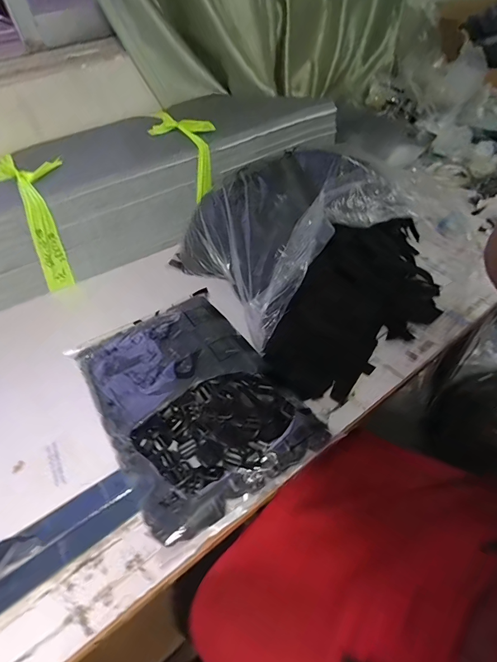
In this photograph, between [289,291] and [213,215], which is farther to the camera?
[213,215]

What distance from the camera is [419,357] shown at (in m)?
0.632

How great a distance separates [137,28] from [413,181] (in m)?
0.676

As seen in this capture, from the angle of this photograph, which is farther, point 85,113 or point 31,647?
point 85,113

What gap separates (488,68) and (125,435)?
4.519ft

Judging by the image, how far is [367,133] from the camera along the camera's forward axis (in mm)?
1081

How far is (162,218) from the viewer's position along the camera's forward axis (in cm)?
90.7

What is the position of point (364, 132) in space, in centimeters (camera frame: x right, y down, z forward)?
(34.0, -58.3, 108.1)

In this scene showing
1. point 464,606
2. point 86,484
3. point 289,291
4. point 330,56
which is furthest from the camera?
point 330,56

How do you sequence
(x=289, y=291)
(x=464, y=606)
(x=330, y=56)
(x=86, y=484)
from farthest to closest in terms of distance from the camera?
(x=330, y=56) → (x=289, y=291) → (x=86, y=484) → (x=464, y=606)

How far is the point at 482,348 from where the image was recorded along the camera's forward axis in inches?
38.17

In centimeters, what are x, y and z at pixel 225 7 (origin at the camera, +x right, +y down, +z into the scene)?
(-5.4, -73.8, 83.7)

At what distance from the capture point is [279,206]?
0.705 m

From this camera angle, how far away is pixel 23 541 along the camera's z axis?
47.8 cm

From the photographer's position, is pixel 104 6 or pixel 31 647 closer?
pixel 31 647

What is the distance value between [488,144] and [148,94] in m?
0.946

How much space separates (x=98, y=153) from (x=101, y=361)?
483 mm

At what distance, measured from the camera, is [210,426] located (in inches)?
22.15

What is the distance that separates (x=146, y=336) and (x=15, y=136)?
587mm

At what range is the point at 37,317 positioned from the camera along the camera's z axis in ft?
2.530

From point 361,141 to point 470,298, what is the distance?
2.172 feet

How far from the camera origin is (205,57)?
0.882 metres

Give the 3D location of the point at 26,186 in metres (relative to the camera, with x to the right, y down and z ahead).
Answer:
(-0.416, -0.271, 0.682)
